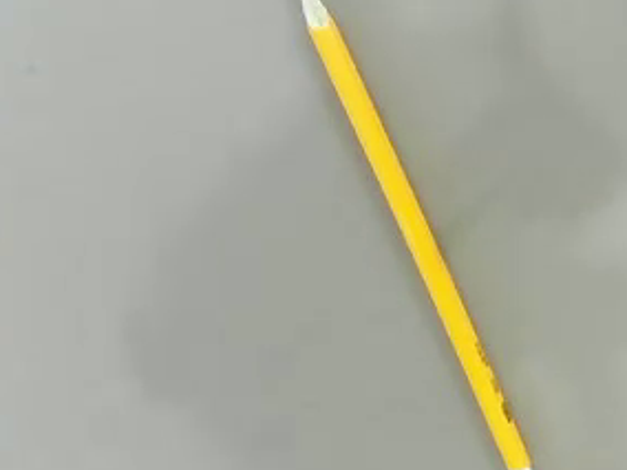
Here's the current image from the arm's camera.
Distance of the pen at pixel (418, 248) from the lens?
0.236 metres
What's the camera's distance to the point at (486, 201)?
0.238 metres
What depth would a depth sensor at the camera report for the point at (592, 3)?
0.223 metres
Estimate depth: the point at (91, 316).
0.257 metres
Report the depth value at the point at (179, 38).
0.237 metres
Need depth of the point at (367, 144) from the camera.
0.232 metres
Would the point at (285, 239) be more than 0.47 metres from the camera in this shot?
no
